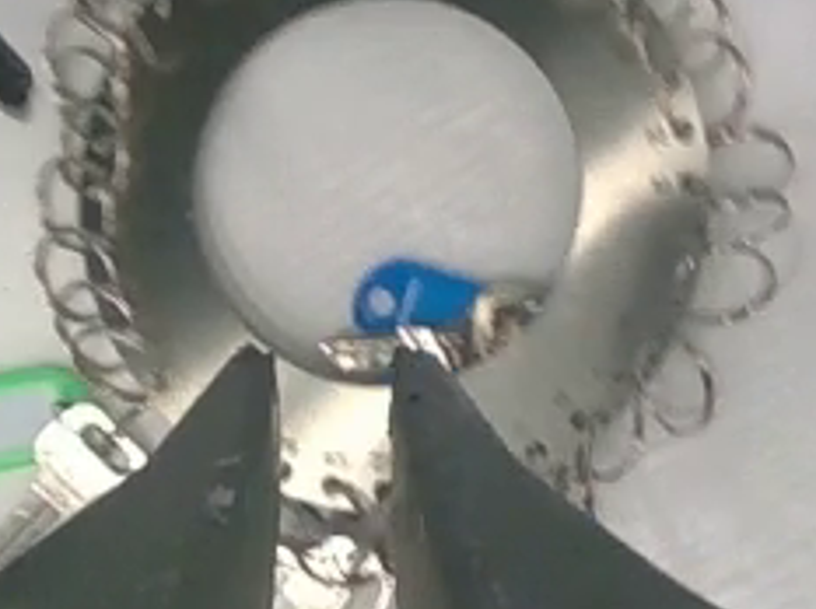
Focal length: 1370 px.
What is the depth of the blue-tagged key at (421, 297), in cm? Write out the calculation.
True span ≈ 2.6 cm
Endpoints: (355, 297), (474, 297)
Span in the image = 474 - 355 = 119 px
Depth = focal length × true span / span in the image = 1370 × 2.6 / 119 = 29.9 cm
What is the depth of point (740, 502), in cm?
28.9
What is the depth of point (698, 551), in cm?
29.1
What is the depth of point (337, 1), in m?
0.304
